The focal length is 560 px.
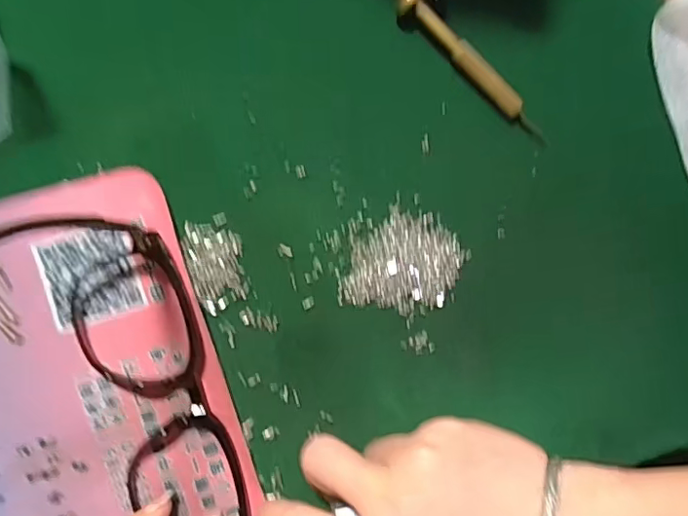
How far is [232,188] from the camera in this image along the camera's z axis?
258mm

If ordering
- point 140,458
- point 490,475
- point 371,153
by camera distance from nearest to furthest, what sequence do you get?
point 490,475 < point 140,458 < point 371,153

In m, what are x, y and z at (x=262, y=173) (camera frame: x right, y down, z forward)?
(-0.037, -0.038, 0.260)

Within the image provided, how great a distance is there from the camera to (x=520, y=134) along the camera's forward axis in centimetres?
27.3

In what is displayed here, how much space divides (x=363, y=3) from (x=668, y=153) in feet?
0.550

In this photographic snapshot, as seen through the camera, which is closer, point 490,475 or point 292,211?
point 490,475

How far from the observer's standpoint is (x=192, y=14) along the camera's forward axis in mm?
264

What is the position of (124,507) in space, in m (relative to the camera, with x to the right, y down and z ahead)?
(-0.093, 0.106, 0.233)

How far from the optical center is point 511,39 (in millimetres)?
286

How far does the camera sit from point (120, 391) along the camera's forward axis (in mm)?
241

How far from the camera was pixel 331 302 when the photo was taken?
257 mm

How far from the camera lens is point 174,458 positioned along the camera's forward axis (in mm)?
242

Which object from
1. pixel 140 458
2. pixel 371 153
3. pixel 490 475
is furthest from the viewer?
pixel 371 153

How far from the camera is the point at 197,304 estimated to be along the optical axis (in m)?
0.246

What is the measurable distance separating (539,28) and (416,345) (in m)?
0.168

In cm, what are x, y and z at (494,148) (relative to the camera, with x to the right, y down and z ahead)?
(7.3, -5.2, 27.1)

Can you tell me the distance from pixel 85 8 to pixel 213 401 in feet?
0.597

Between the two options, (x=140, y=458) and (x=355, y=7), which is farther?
(x=355, y=7)

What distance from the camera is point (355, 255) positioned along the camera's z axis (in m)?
0.260

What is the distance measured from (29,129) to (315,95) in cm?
12.4

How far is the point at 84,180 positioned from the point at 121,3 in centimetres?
8.1

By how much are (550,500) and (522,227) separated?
127 mm
